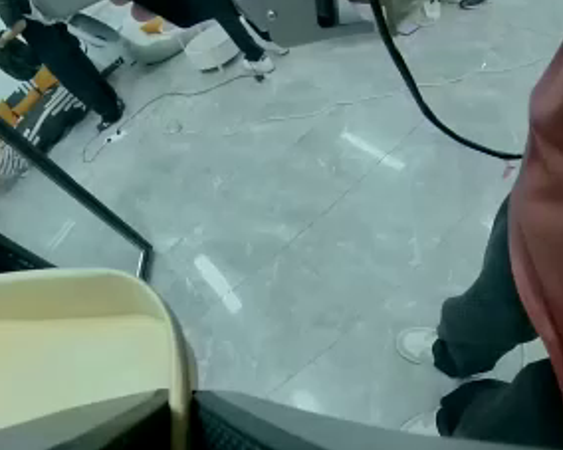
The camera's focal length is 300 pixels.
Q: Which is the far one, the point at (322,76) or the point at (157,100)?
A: The point at (157,100) is farther.
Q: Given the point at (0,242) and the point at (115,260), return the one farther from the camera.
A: It's the point at (115,260).
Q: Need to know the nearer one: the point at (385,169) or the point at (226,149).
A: Pretty sure it's the point at (385,169).
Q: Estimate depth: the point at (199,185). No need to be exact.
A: Maybe 5ft.
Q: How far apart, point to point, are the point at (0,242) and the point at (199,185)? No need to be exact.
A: That's roughly 3ft.
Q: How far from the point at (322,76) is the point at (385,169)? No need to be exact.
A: They're about 3ft apart.
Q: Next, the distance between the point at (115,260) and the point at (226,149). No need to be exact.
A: Just about 3ft.
